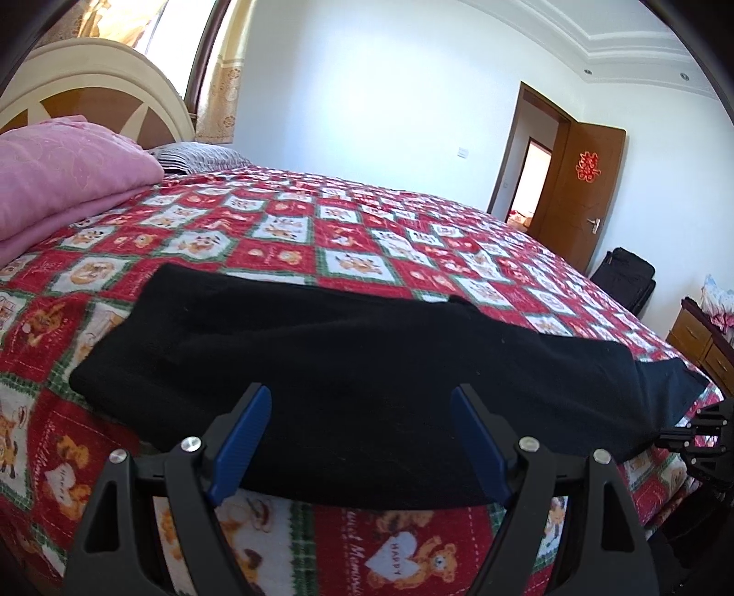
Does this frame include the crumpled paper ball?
no
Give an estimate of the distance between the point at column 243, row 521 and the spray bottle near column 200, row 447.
I'd need a view that shows the spray bottle, and this one doesn't.
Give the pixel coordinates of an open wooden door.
column 582, row 193
